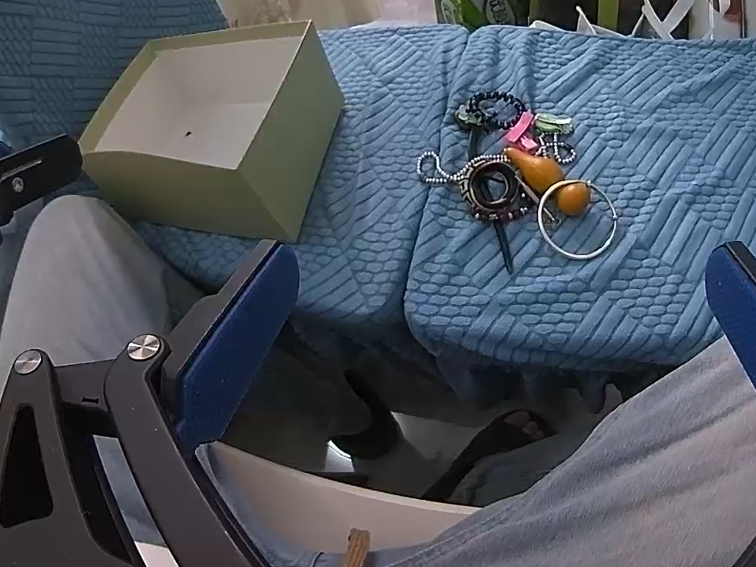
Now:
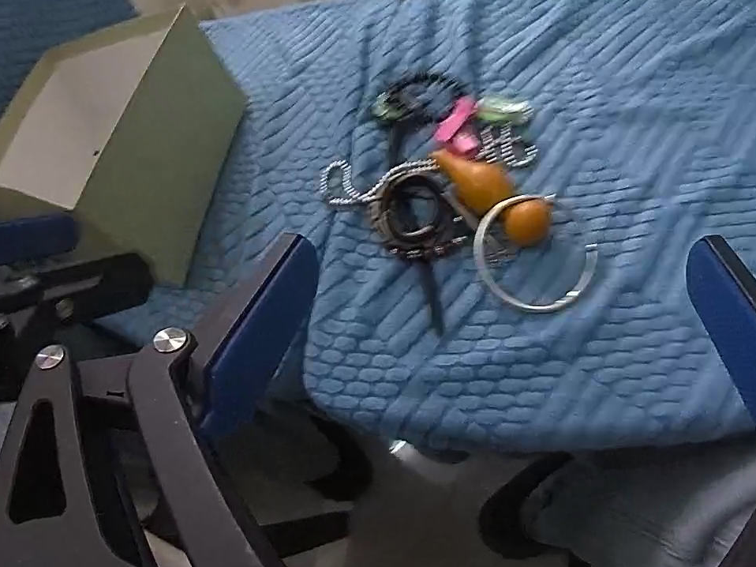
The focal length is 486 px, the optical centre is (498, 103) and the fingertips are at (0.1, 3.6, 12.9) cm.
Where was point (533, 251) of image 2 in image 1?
[575, 219]
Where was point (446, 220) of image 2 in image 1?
[515, 195]
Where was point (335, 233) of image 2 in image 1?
[431, 202]
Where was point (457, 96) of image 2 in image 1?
[519, 110]
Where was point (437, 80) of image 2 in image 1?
[503, 98]
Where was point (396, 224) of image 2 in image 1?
[479, 196]
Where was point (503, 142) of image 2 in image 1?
[553, 145]
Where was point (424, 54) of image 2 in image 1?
[492, 78]
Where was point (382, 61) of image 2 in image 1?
[460, 80]
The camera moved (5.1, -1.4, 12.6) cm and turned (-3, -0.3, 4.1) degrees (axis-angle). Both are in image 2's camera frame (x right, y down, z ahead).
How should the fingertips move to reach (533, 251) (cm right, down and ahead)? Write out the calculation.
Same point in image 1: (575, 219)
Lens distortion: small
Without the rotation = (575, 219) rotated by (3, 0.3, -4.1) degrees = (584, 187)
Shift in y = 187 - 251 = -64 px
Pixels from centre = 187 - 103 = 84 px
Depth = (focal length * move down - pixels from centre * move ahead) / shift = (486 * (-1.4) - 84 * 12.6) / (-64) = (-680.4 - 1058.4) / (-64) = -1738.8 / (-64) = 27.2 cm
Right of the camera: about 2.0 cm
Down from the camera: about 8.6 cm
Offset = (right, down, depth) - fingertips = (2.0, 8.6, 27.2) - (0.1, 3.6, 12.9) = (1.9, 5.0, 14.3) cm
Between the fingers? no
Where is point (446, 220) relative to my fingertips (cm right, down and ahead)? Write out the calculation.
Same point in image 1: (515, 195)
Lens distortion: small
Without the rotation = (515, 195) rotated by (3, 0.3, -4.1) degrees = (523, 167)
Shift in x = 523 - 446 = 77 px
Pixels from centre = 523 - 498 = 25 px
Depth = (focal length * move right - pixels from centre * move ahead) / shift = (486 * 5.1 - 25 * 12.6) / 77 = (2478.6 - 315) / 77 = 2163.6 / 77 = 28.1 cm
Right of the camera: about -3.1 cm
Down from the camera: about 6.9 cm
Offset = (right, down, depth) - fingertips = (-3.1, 6.9, 28.1) - (0.1, 3.6, 12.9) = (-3.2, 3.3, 15.2) cm
Between the fingers? no
